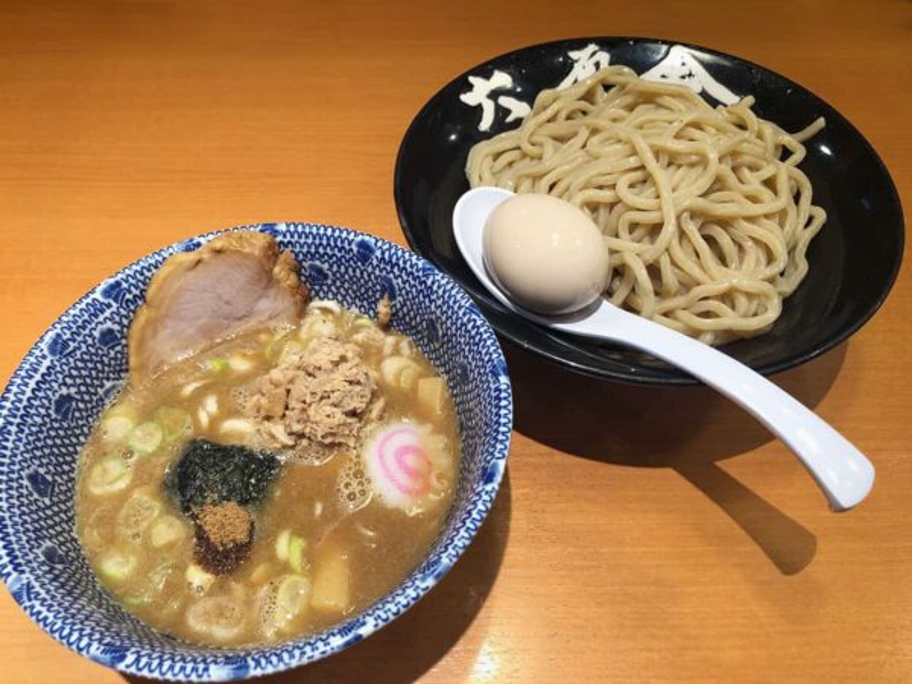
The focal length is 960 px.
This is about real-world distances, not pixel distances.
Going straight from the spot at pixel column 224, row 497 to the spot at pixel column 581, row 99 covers 29cm.
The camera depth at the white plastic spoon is 36cm.
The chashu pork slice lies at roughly 37cm from the camera.
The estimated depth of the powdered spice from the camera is 33cm.
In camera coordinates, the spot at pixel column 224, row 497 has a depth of 34cm.
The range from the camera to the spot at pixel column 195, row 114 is 56cm.
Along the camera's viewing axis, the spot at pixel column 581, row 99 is 50cm out.
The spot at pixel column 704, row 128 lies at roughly 48cm from the camera.
